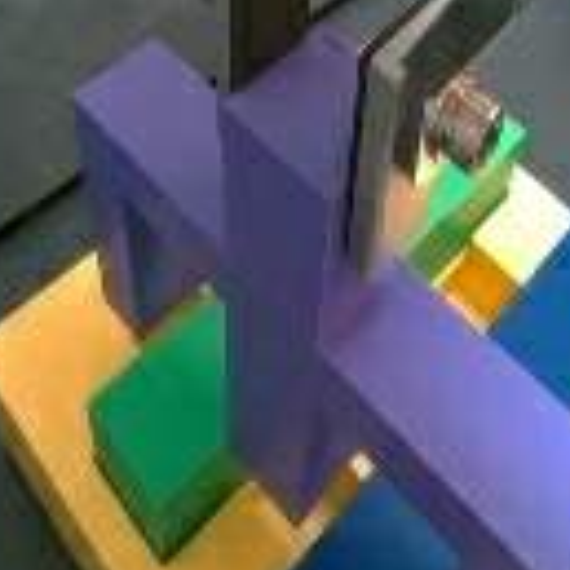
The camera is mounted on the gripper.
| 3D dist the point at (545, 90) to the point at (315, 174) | 0.37 m. |
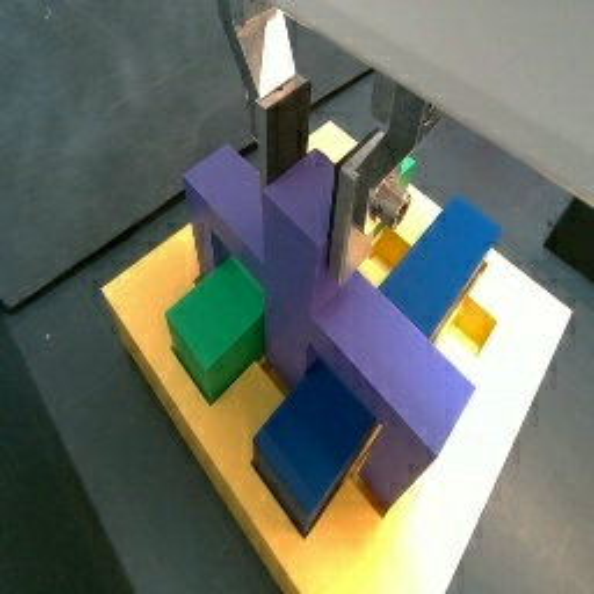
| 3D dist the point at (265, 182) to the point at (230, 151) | 0.07 m. |
